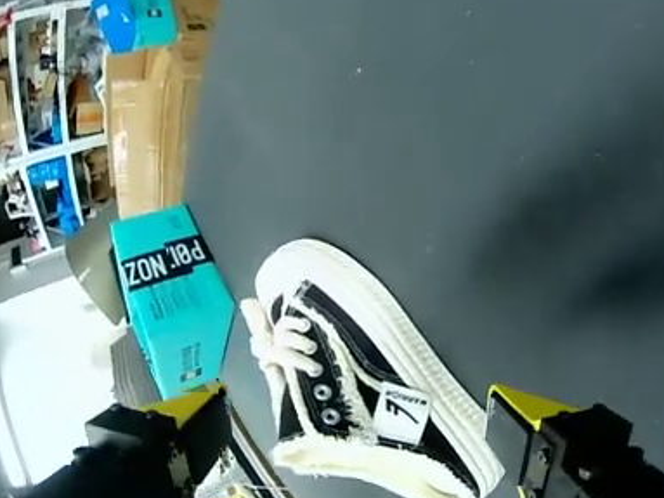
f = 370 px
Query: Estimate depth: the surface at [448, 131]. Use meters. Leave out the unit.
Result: 0.187
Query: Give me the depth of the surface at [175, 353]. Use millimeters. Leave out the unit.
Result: 533
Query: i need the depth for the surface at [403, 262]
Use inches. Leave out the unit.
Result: 9.6
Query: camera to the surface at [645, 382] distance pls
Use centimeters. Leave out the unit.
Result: 12.4
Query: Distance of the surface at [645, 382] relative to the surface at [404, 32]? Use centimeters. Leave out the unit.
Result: 23.8
